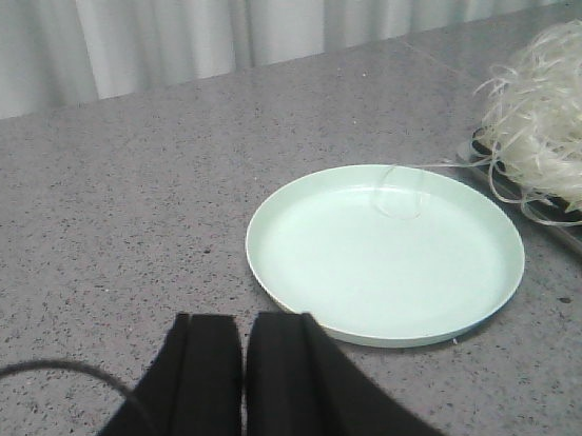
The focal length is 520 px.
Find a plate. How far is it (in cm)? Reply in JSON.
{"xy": [398, 255], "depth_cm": 36.8}
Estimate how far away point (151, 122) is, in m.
0.581
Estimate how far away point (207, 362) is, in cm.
9.5
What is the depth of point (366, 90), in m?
0.597
